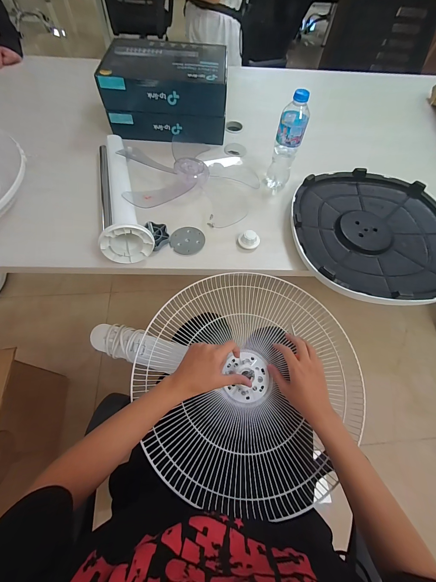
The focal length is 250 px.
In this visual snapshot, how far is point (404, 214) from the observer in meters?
0.65

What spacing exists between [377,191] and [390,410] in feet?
3.31

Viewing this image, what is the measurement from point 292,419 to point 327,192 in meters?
0.57

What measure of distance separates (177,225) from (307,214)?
0.33m

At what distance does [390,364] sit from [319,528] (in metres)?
1.02

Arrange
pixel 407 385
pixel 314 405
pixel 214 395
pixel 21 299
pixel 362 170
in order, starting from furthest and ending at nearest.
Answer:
pixel 21 299, pixel 407 385, pixel 362 170, pixel 214 395, pixel 314 405

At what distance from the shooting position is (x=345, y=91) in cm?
114.7

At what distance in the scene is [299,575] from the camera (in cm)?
26.2

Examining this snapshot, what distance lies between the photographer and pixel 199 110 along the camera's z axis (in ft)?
2.30

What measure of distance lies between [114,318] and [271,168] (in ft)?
3.51

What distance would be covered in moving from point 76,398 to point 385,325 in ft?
5.12

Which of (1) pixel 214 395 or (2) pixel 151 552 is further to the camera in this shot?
(1) pixel 214 395

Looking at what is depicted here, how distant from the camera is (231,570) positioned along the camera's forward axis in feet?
0.89

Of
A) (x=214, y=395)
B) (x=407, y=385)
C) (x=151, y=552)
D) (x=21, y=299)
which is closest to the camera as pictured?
(x=151, y=552)

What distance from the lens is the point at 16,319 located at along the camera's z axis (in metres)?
1.31

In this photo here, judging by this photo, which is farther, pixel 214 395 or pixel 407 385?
pixel 407 385

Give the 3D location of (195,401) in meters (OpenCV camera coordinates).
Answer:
(-0.046, 0.225, 0.502)

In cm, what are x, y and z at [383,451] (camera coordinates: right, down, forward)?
(75.4, 73.1, 112.3)

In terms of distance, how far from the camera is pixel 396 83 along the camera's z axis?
102.7 centimetres

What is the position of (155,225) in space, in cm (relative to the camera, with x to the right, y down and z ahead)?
(-14.7, -15.4, 58.2)

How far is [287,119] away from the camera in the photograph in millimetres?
584

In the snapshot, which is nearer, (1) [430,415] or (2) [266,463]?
(2) [266,463]

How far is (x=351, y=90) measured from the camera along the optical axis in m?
1.13
